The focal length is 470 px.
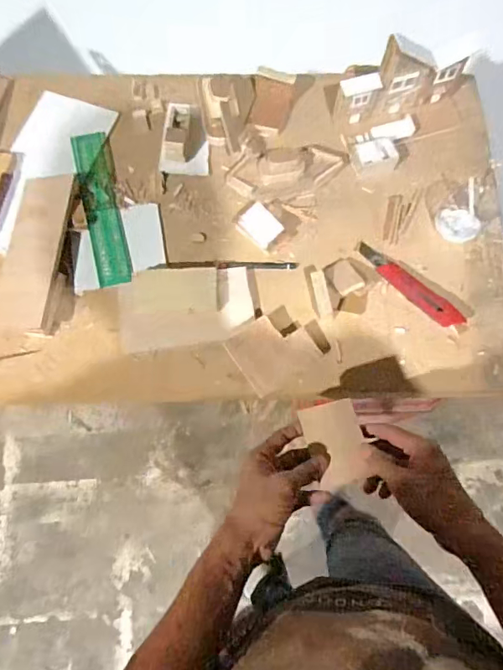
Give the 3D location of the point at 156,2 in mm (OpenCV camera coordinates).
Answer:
(-211, -738, 1050)

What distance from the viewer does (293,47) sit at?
1175mm

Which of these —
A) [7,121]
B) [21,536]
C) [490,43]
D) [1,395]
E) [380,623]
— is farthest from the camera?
[21,536]

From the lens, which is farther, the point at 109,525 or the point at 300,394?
the point at 109,525

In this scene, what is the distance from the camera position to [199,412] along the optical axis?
4.481 feet

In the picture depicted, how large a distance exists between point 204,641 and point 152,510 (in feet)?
3.247

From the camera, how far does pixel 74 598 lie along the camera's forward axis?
124.4cm

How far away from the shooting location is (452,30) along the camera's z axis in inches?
44.82

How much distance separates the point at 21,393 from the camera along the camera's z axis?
62.0 centimetres

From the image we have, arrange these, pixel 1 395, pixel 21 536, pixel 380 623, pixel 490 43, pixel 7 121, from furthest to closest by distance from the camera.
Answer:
pixel 21 536 → pixel 490 43 → pixel 7 121 → pixel 1 395 → pixel 380 623

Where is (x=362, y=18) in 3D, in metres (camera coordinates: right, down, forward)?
(0.270, -0.772, 1.151)

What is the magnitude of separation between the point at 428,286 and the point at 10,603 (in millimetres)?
1310

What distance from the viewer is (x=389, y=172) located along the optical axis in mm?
715

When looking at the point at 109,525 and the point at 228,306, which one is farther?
the point at 109,525

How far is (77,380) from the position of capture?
0.626 meters

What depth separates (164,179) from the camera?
698 millimetres

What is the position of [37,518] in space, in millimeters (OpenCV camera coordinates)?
(-584, 502, 1290)

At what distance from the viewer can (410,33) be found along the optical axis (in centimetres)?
116.2

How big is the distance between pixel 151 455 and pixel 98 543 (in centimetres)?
26.9

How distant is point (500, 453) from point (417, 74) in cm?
113.4

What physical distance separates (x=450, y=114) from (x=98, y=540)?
4.229 ft

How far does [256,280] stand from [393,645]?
449mm

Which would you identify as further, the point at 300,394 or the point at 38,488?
the point at 38,488
